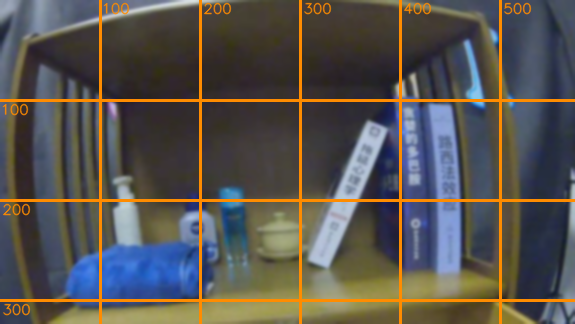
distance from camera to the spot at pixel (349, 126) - 71.1 cm
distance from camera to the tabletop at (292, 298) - 36.2 cm
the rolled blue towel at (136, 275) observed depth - 36.2 cm
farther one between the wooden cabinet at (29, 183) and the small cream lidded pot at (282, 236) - the small cream lidded pot
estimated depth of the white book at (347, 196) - 51.2 cm
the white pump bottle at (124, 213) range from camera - 54.7 cm
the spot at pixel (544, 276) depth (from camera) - 86.5 cm
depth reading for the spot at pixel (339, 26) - 45.5 cm
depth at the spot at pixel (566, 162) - 86.1 cm
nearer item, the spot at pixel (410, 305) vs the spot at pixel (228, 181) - the spot at pixel (410, 305)
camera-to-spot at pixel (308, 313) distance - 31.4 cm
